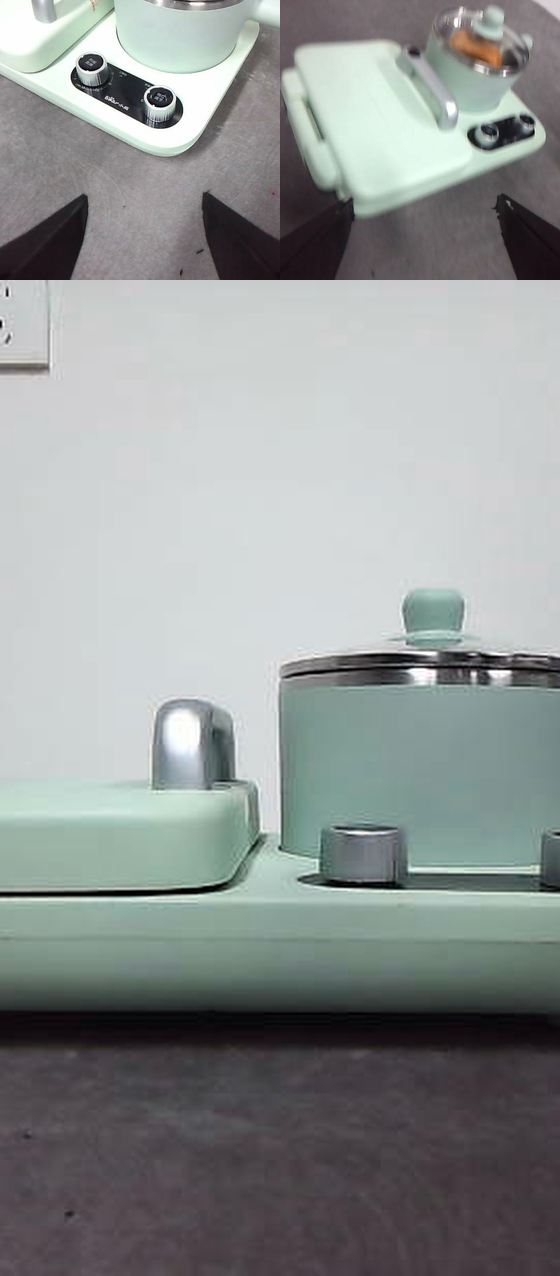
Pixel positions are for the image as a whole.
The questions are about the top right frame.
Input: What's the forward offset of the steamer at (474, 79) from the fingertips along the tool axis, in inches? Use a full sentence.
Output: The gripper's remaining advance to be level with the steamer at (474, 79) is 10.7 inches.
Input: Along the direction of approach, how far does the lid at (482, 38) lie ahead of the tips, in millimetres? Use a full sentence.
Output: The lid at (482, 38) lies ahead of the gripper tips, along the gripper axis, by 320 millimetres.
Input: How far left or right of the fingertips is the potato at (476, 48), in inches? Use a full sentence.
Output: Compared with the fingertips, the potato at (476, 48) sits off to the side by 3.0 inches right.
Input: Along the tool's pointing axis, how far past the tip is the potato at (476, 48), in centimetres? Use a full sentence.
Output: Along where the gripper points, the separation between its tips and the potato at (476, 48) is 31.6 centimetres.
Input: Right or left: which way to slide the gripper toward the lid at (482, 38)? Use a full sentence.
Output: In the photo, the lid at (482, 38) is found to the right of the gripper.
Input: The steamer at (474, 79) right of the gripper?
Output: Yes
